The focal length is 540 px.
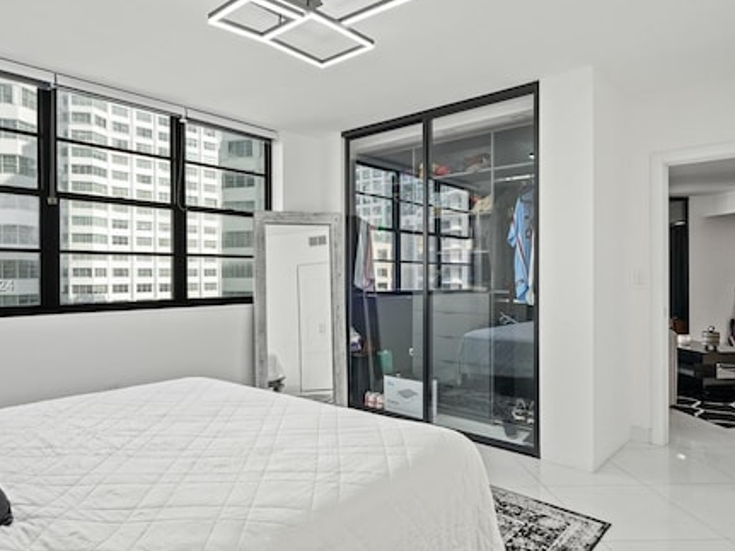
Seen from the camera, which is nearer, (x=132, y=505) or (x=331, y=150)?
(x=132, y=505)

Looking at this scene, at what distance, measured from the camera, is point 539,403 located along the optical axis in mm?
3920

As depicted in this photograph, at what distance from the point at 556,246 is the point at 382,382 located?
205cm

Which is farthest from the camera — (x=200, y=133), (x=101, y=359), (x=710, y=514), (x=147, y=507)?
(x=200, y=133)

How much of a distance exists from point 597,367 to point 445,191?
180 cm

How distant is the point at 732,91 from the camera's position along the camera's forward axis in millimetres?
3919

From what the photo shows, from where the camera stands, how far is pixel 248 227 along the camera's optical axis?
4883 millimetres

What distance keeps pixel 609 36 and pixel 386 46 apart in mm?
1274

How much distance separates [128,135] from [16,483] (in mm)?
3029

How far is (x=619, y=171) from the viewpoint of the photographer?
420cm

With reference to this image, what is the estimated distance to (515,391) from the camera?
4.12m

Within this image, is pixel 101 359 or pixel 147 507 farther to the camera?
pixel 101 359

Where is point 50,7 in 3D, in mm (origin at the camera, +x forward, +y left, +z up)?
(2695, 1609, 1355)

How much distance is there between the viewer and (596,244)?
12.1 feet

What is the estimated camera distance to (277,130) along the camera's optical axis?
4.98 metres

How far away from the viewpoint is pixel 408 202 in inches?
189

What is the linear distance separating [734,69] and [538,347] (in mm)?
2229

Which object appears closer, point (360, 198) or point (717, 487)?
point (717, 487)

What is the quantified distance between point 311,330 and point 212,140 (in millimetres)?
1875

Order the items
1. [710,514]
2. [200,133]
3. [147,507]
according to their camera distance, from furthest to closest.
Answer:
1. [200,133]
2. [710,514]
3. [147,507]

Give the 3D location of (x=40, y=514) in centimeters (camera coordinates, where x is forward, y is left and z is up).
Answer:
(147, 92, -67)

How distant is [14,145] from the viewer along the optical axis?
3.46 metres

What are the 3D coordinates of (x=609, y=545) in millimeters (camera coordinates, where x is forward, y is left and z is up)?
(2625, -1152, -1289)
